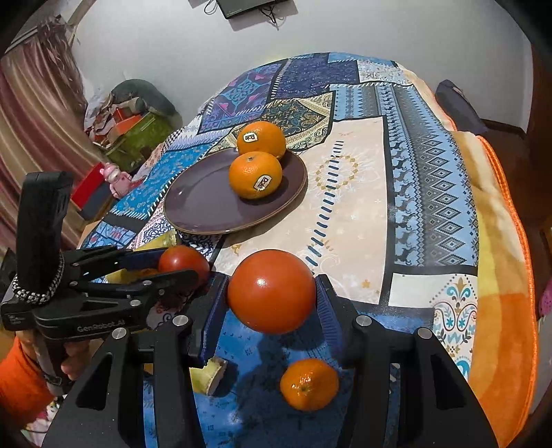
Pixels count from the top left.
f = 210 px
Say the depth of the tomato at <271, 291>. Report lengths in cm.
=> approx. 9.7 centimeters
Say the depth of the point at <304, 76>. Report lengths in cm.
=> approx. 43.2 centimeters
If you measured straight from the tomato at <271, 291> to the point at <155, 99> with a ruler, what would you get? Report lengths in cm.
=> approx. 174.1 centimeters
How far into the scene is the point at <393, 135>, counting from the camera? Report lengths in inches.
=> approx. 8.4 inches
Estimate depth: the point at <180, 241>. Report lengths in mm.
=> approx. 231 millimeters
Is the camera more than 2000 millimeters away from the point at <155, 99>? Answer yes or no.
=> no
